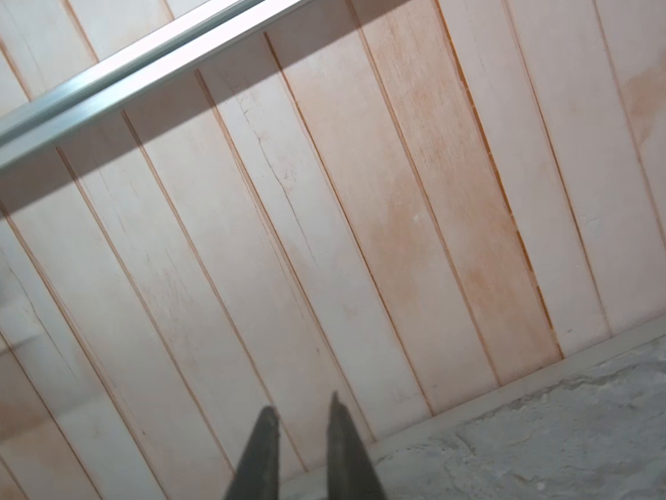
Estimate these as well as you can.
Question: Depth to the surface at x=626, y=475, please. Answer in centimeters.
Answer: 28.7 centimetres

Question: Which one is farther, camera-wise: the surface at x=343, y=359 or the surface at x=446, y=122?
Answer: the surface at x=343, y=359

Question: Please give distance of the surface at x=626, y=475 from the surface at x=120, y=281. Answer in centimeters.
Answer: 42.0 centimetres

Question: From where this photo was taken, how far away is the surface at x=120, y=281 (centimeters)?
Answer: 35.9 centimetres

Question: how far away is the surface at x=343, y=359 from the surface at x=446, y=122
Answer in centimeters.
Answer: 22.8 centimetres

Question: Give me the range from the camera to the surface at x=193, y=239. Answer in centimeters.
Answer: 35.2 centimetres

Question: Let me know the depth of the surface at x=225, y=206. Answer in centimeters.
Answer: 34.4 centimetres

